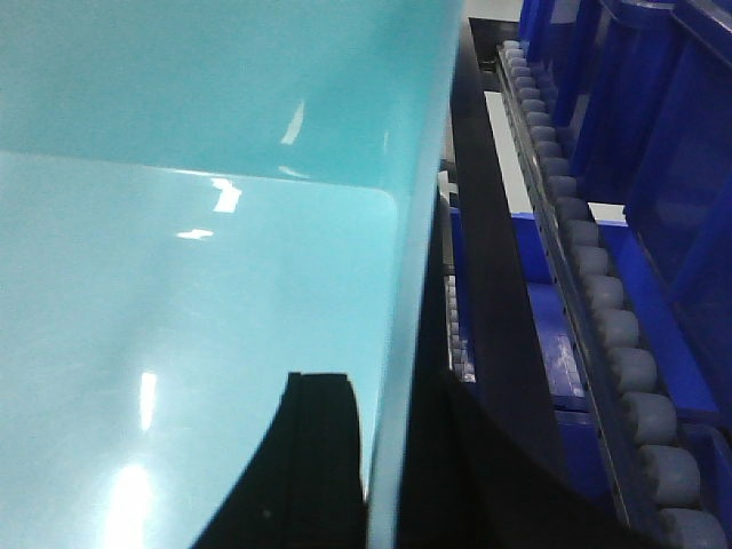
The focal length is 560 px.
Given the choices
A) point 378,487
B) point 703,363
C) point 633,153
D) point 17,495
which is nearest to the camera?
point 378,487

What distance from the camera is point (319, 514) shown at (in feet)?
0.239

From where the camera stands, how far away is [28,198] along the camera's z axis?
21.5 cm

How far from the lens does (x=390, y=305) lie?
0.214 metres

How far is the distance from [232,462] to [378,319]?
7.1 centimetres

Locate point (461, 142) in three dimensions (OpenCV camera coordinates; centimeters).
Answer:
(8.6, -10.3, 51.2)

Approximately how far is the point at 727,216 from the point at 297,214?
0.250 metres

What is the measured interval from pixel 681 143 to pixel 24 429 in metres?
0.393

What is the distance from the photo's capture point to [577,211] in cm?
48.6

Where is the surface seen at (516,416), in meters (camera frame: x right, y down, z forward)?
(0.078, 0.084, 0.294)

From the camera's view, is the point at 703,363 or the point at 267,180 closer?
the point at 267,180

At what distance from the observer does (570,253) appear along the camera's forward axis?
0.457 metres

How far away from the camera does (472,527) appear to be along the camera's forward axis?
71 mm

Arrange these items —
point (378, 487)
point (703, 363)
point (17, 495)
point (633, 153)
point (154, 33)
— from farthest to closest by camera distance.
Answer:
point (633, 153), point (703, 363), point (154, 33), point (17, 495), point (378, 487)

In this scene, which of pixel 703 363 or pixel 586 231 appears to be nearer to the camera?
pixel 703 363

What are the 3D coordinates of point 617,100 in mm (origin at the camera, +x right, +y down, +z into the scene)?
(199, -124, 452)

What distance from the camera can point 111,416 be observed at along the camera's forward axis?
0.634ft

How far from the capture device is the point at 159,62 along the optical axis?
22.2 cm

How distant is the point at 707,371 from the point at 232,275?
263mm

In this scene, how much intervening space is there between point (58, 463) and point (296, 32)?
0.173 meters

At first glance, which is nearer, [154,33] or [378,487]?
[378,487]

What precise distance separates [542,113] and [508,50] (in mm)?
198

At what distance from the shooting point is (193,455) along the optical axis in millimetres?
192
